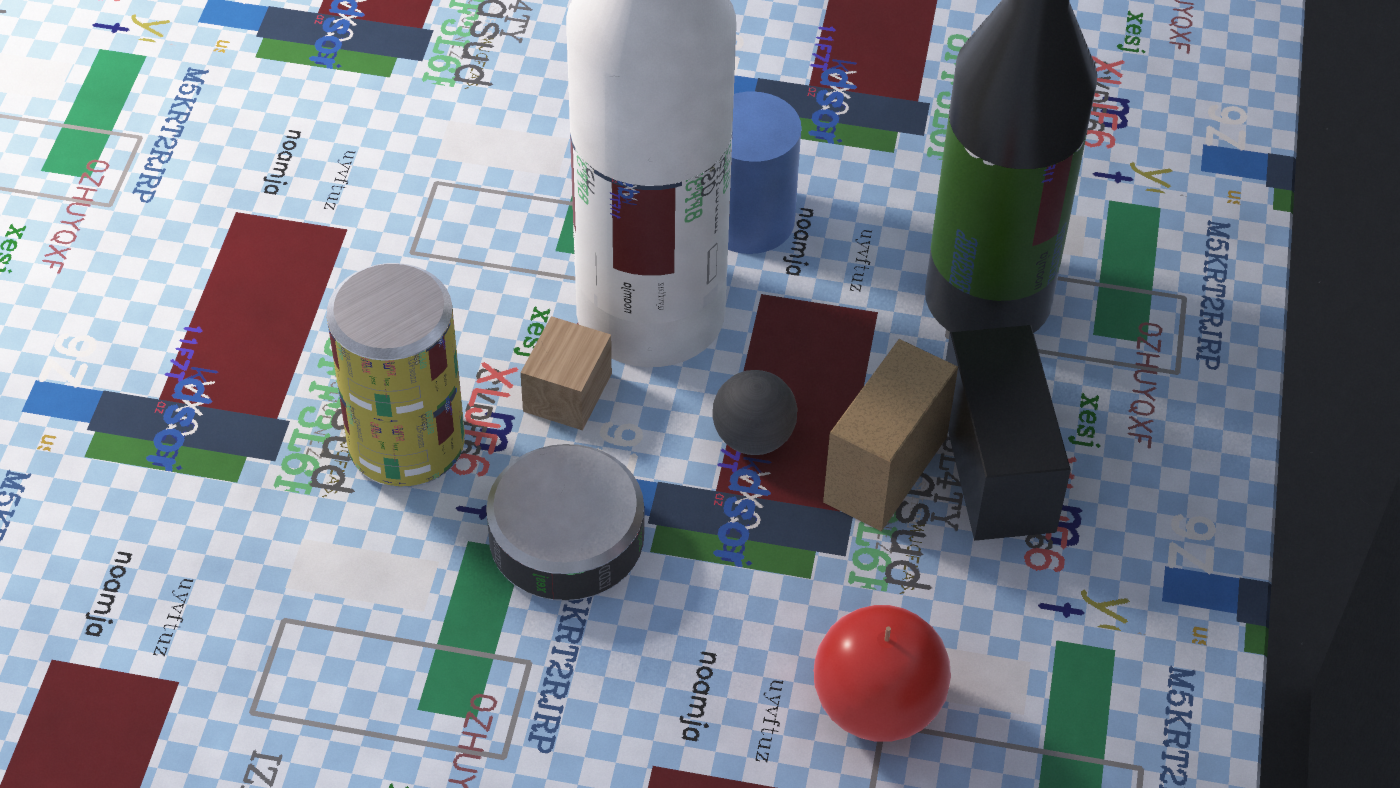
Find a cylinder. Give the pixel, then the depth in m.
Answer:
[763, 172], 1.436 m

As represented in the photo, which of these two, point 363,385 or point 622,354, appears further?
point 622,354

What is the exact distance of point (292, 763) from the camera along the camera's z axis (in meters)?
1.274

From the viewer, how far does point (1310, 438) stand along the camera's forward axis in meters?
2.553

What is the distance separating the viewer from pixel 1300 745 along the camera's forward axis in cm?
233.1

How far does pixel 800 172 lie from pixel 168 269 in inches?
15.28

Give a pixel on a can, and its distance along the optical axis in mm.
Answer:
(397, 373), 1297 mm

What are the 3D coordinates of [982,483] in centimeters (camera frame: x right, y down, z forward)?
(15.1, 4.8, 132.8)

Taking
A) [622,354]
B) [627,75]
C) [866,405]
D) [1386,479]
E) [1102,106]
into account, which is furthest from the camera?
[1386,479]

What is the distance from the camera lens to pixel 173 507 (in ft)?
4.496

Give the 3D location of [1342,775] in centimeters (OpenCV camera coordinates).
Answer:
(55.3, 32.8, 213.2)

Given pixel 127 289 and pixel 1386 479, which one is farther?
pixel 1386 479

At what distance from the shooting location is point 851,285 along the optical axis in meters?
1.477

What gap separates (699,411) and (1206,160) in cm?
37.5

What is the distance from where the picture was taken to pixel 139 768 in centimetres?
127.0

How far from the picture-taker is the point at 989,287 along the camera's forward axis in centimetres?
141.1

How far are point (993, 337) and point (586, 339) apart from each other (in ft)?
0.750

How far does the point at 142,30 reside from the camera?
5.248 feet

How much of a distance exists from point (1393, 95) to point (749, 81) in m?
1.499
